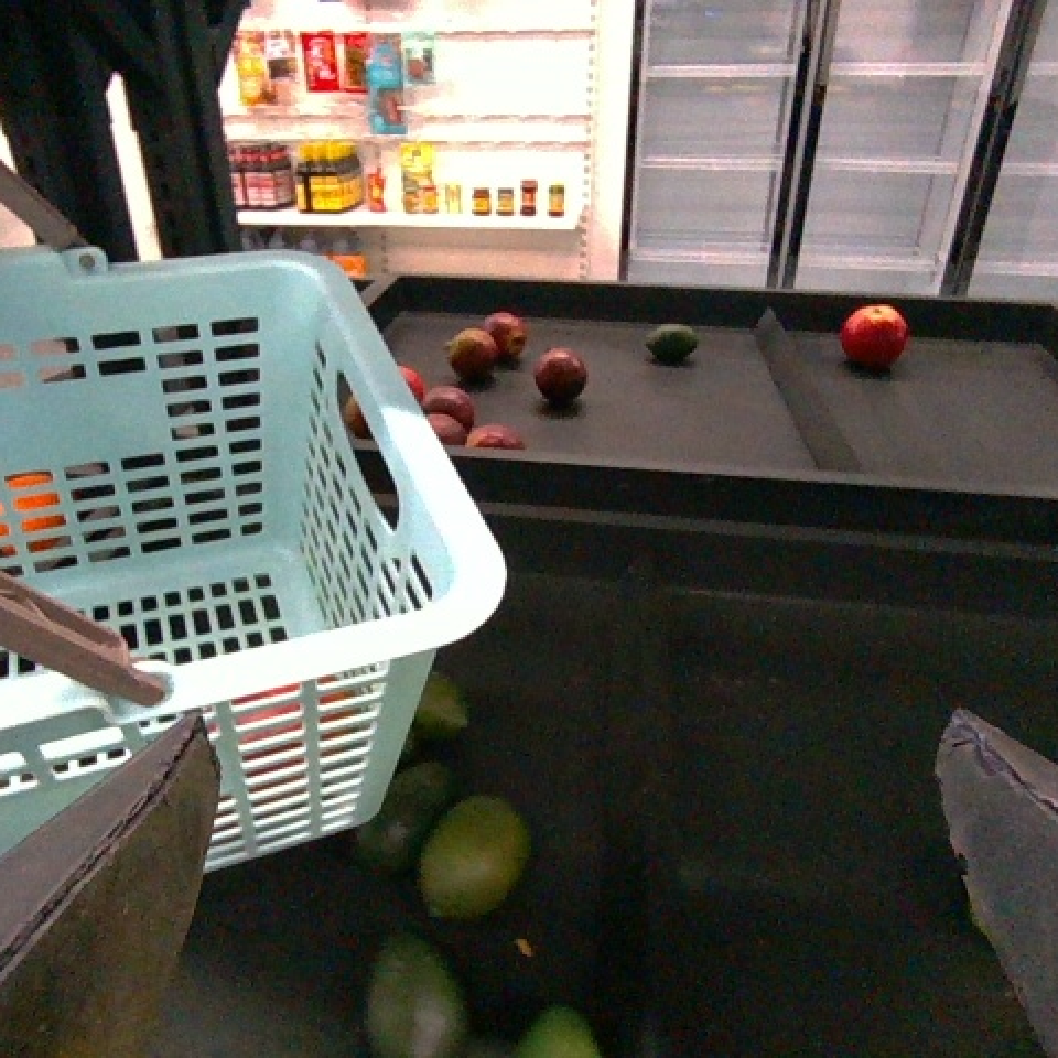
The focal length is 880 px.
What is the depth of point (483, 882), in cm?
49.4
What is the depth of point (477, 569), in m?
0.310
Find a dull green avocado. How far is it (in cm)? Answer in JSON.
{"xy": [419, 1019], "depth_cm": 41.3}
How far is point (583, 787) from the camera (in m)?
0.619
